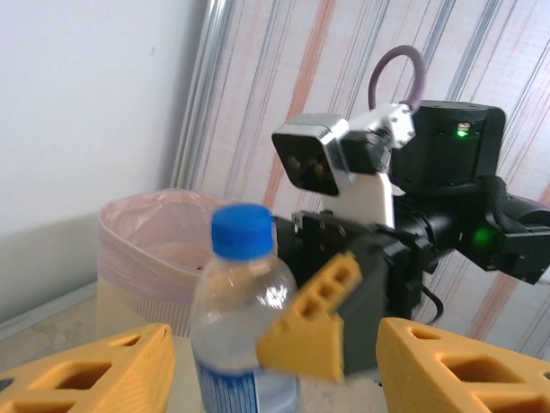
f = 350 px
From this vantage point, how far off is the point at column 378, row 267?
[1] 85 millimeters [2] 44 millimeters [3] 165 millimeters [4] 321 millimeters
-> 3
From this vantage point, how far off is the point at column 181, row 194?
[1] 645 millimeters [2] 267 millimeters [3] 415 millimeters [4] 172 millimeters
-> 1
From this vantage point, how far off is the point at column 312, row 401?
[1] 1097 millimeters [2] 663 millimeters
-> 2
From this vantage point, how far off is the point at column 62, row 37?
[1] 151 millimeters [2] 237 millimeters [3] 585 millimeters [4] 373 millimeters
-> 3
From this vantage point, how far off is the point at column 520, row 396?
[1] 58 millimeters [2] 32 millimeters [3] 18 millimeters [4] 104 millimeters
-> 1
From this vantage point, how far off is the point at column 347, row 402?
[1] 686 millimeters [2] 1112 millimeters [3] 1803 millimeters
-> 1
